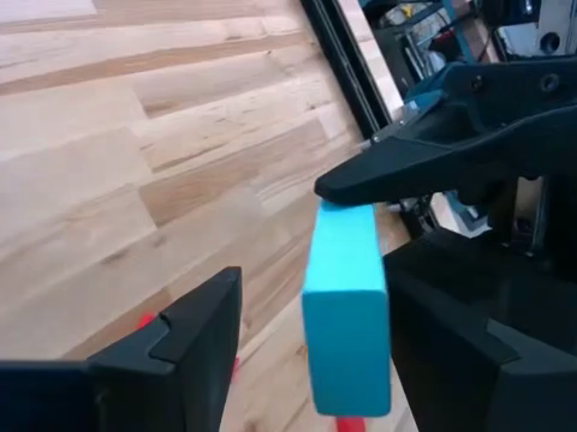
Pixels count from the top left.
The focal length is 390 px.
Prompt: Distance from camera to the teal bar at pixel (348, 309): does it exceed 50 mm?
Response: yes

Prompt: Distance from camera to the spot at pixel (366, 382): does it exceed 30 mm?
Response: yes

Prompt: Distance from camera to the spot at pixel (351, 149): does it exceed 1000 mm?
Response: no

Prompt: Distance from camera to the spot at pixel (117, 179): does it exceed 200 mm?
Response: yes

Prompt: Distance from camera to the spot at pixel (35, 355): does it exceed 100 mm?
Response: yes

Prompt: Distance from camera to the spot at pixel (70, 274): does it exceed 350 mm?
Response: no

